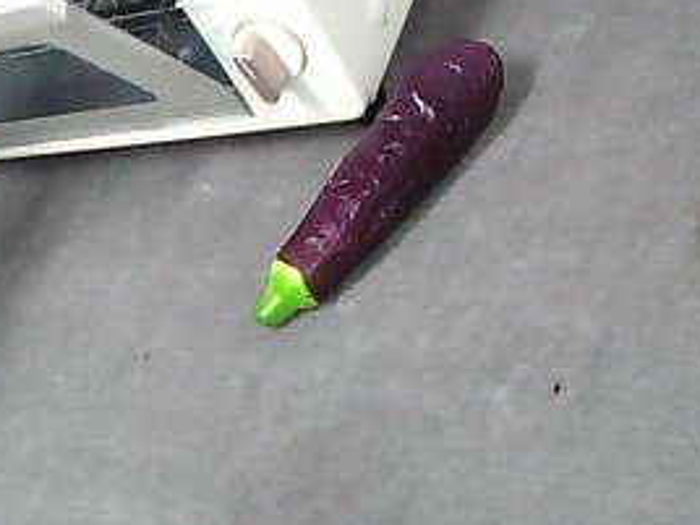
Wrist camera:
Find the real distance, not the image one, between the table at pixel (510, 508) and the point at (521, 327). (in cm)

8.4 centimeters

How much distance separates the camera from the table at pixel (510, 508) (cm)?

45.0 centimeters

What's the depth of the point at (218, 343) in this frame (cm)?

57.1 centimeters

Estimate the camera's range to the point at (22, 432). (in cm)

59.1 centimeters

The point at (218, 343) is how far from the point at (37, 121) (cm)?

20.1 centimeters

Quick one: the point at (191, 63) or the point at (521, 327), which is farther out from the camera?

The point at (191, 63)

Depth comparison between the point at (37, 121) and the point at (252, 340): which is farther?

The point at (37, 121)

